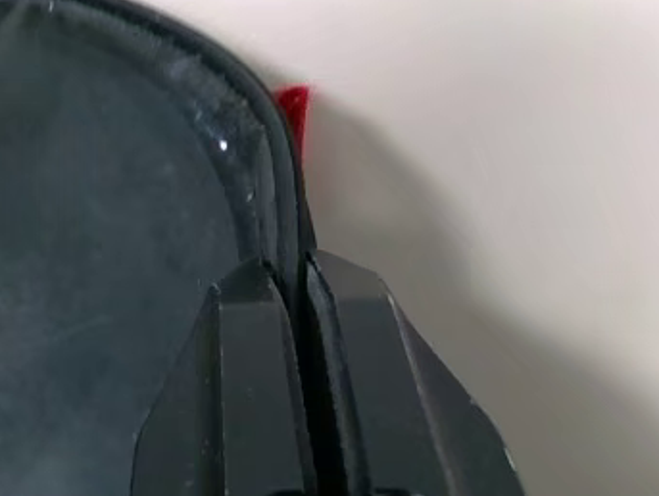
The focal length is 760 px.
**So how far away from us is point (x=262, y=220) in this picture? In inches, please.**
About 4.1 in from the camera.

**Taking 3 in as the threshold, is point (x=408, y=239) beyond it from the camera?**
yes

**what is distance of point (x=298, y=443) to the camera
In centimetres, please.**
Looks like 6.5 cm.

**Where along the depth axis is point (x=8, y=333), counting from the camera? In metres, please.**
The depth is 0.112 m.

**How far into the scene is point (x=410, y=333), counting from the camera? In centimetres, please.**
7.9 cm, roughly.

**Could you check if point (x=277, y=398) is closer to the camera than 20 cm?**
yes

